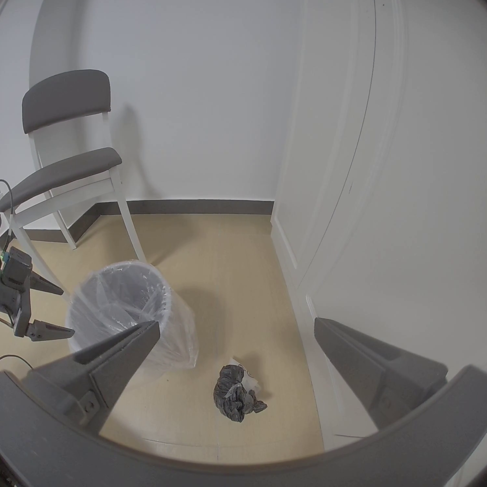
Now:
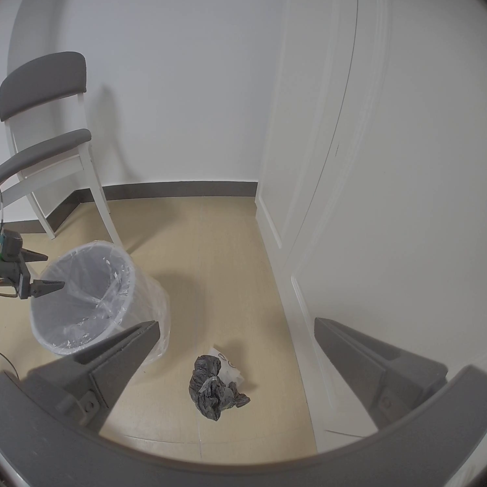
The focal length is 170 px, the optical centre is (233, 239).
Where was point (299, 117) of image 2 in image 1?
[316, 149]
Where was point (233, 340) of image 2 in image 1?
[250, 352]
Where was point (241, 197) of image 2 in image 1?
[257, 215]
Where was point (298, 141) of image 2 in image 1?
[315, 172]
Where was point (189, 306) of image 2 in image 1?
[210, 319]
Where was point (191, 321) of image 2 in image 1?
[212, 334]
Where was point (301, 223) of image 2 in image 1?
[316, 248]
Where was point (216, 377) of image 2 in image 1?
[240, 384]
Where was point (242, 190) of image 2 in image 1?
[258, 208]
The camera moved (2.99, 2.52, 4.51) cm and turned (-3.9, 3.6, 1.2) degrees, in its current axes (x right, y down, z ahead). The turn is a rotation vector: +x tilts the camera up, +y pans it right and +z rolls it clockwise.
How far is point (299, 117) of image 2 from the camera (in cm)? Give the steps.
In image 1: (316, 149)
Lens distortion: too large to triangulate
Depth ~ 32.2 cm
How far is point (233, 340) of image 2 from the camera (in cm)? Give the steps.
In image 1: (250, 352)
Lens distortion: too large to triangulate
Depth ~ 41.0 cm
